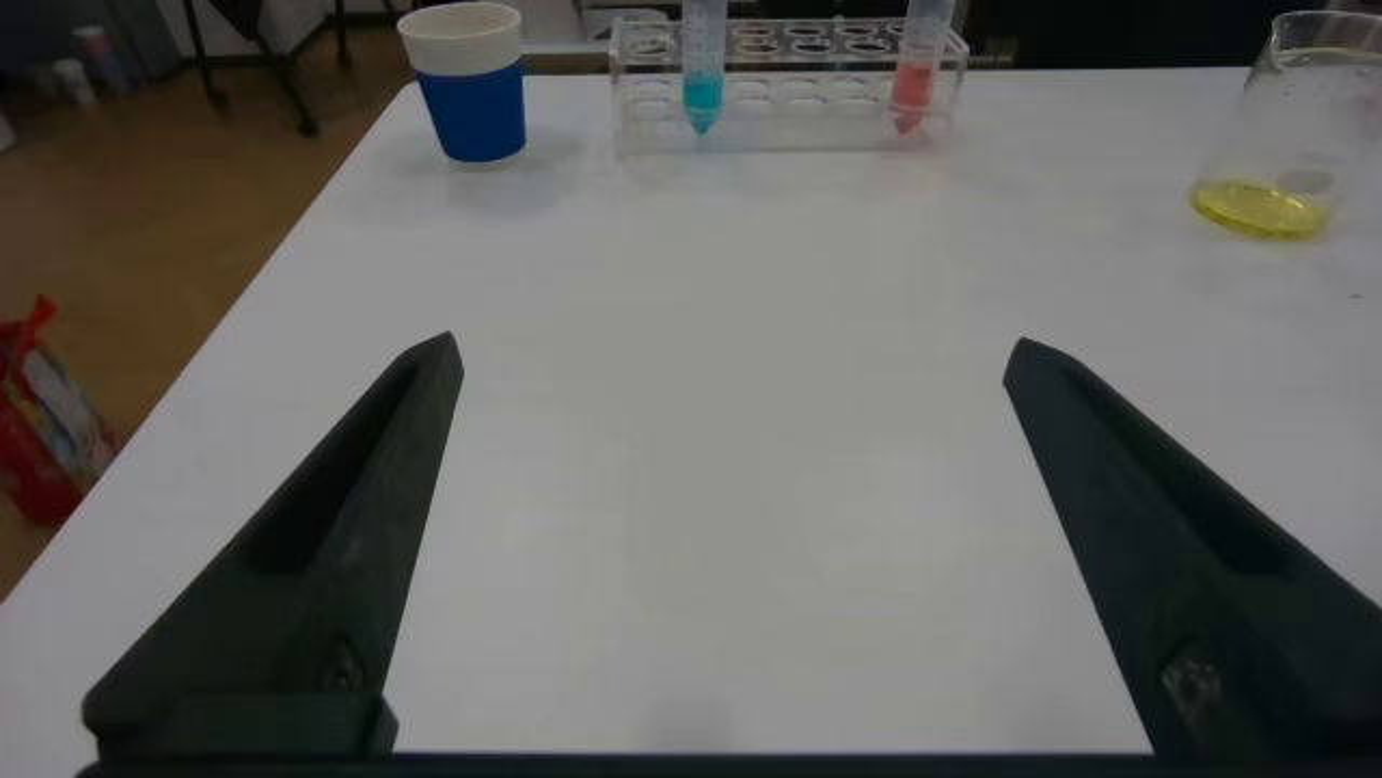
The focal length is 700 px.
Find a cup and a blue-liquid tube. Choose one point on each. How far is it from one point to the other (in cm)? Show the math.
Cup: at (478, 78), depth ≈ 43.5 cm
Blue-liquid tube: at (702, 109), depth ≈ 47.8 cm
Gap in the image plane ≈ 14.2 cm
Depth gap = 47.8 − 43.5 = 4.3 cm
Total distance = √(gap in the image plane² + depth gap²) = √(14.2² + 4.3²) = 14.8 cm
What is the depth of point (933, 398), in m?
0.320
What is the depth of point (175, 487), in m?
0.286
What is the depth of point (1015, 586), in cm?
25.1
